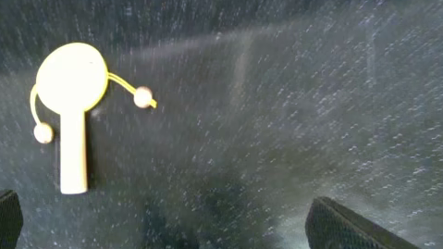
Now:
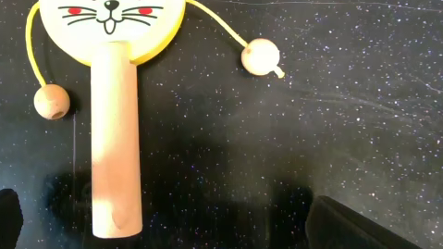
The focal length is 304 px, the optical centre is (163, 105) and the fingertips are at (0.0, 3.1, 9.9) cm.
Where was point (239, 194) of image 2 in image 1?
[141, 169]
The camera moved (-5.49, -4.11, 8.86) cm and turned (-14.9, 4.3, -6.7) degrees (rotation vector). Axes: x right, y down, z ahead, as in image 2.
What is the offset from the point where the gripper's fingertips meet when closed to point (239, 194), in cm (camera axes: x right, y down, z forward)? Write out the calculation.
Same point in image 1: (141, 169)
Lens distortion: small
With the camera's turn undone = (141, 169) rotated by (14.9, -4.3, 6.7) degrees = (116, 85)
Disparity in x = 116 - 239 = -123 px
Pixels from centre = 116 - 163 = -47 px
Depth = (focal length * move right - pixels from centre * move ahead) / disparity = (304 * (-5.49) - (-47) * 8.86) / (-123) = (-1668.96 - (-416.42)) / (-123) = -1252.54 / (-123) = 10.2 cm
Right of the camera = (x - centre x) * depth / focal length = (239 - 163) * 10.2 / 304 = 2.5 cm
Down from the camera = (y - centre y) * depth / focal length = (194 - 105) * 10.2 / 304 = 3.0 cm
From the fingertips = (right, down, depth) - fingertips = (2.5, 3.0, 10.2) - (0.0, 3.1, 9.9) = (2.5, -0.1, 0.3) cm
Is that point where the fingertips would close? maybe
